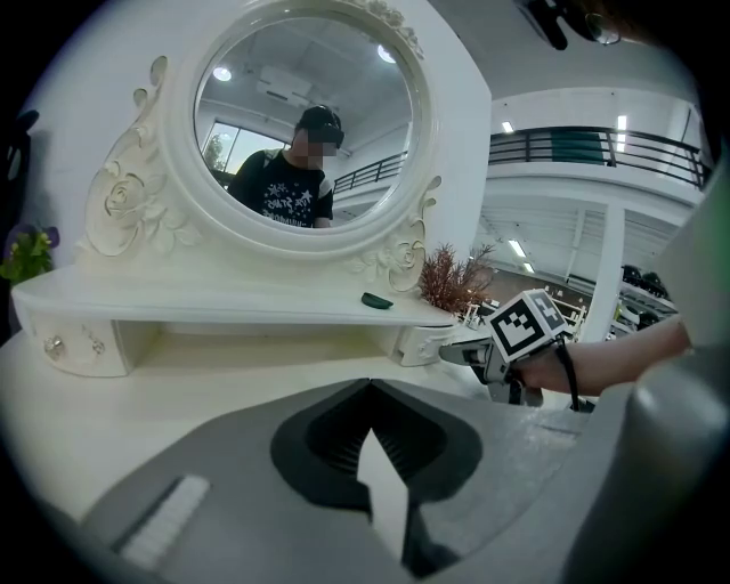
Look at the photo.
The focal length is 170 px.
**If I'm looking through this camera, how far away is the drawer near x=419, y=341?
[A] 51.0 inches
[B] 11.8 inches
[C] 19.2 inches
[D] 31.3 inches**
B

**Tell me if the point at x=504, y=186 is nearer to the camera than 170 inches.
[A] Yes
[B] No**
A

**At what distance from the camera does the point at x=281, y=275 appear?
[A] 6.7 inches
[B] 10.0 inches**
B

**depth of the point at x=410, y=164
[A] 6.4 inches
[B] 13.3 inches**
B

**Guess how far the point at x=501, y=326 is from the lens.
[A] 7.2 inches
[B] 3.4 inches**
A

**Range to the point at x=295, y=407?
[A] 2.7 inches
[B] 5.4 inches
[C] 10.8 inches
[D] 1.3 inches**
A

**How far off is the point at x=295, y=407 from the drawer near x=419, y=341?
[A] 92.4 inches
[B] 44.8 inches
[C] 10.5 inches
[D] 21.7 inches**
C

